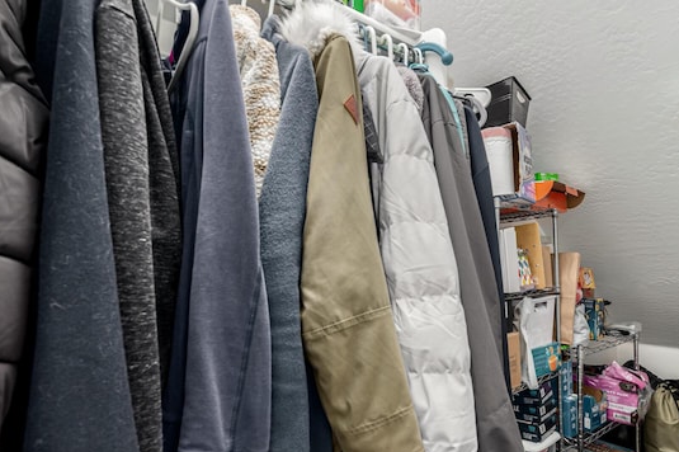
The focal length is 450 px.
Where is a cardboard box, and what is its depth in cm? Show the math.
Location: (517, 165)
Edge pixels: (503, 126), (520, 208)
Size in pixels = √((520 − 503)² + (208 − 126)²) = 84 px
True size ≈ 23.3 cm
Distance = focal length × true size / size in pixels = 450 × 23.3 / 84 = 124.8 cm
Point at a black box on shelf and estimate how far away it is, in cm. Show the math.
Location: (508, 103)
Edge pixels: (500, 125), (515, 79)
Size in pixels = √((515 − 500)² + (125 − 79)²) = 48 px
True size ≈ 14.5 cm
Distance = focal length × true size / size in pixels = 450 × 14.5 / 48 = 135.9 cm
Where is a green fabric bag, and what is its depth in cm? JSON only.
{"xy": [675, 442], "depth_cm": 182.9}
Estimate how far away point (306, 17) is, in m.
0.742
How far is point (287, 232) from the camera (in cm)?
65.1
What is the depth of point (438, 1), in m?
1.245
